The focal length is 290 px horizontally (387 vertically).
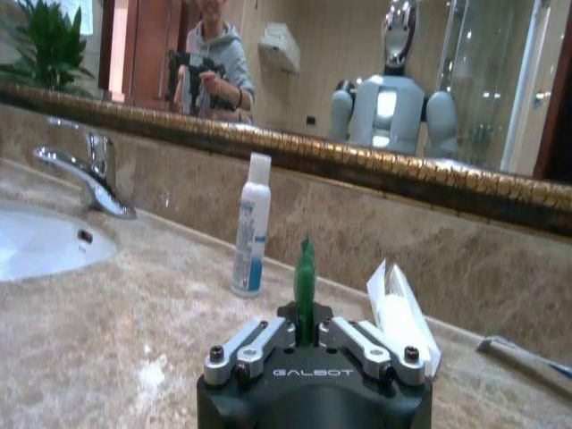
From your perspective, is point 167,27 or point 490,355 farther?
point 167,27

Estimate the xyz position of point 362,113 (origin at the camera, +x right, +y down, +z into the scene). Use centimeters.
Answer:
(32.2, -34.7, 124.6)

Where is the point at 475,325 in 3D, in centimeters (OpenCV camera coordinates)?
(27.5, 11.6, 42.3)

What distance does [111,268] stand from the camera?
1.243 ft

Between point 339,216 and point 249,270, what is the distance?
190 mm

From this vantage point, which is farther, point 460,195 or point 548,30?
point 548,30

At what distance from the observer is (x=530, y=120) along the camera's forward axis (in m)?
1.59

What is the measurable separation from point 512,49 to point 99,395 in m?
2.49

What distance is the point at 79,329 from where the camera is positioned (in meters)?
0.26

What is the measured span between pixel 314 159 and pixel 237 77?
1.39 metres

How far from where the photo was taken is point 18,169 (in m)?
0.81

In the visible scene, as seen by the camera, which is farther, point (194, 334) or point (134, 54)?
point (134, 54)

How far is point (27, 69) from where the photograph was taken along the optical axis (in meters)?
1.07

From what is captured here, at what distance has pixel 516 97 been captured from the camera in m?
1.75

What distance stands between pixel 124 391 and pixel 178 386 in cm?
3.6

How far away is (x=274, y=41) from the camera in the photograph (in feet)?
7.96

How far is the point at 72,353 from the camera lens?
228 mm
